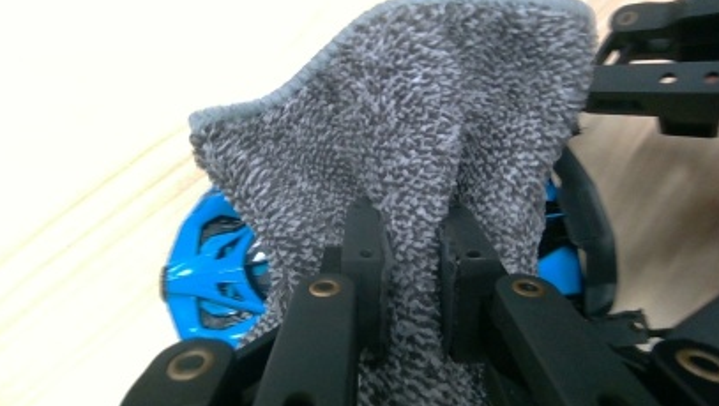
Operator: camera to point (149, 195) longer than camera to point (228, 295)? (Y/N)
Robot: Y
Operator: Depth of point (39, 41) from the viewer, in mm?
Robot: 183
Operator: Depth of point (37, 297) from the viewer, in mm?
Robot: 145
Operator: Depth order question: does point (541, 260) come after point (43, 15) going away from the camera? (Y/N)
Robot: N
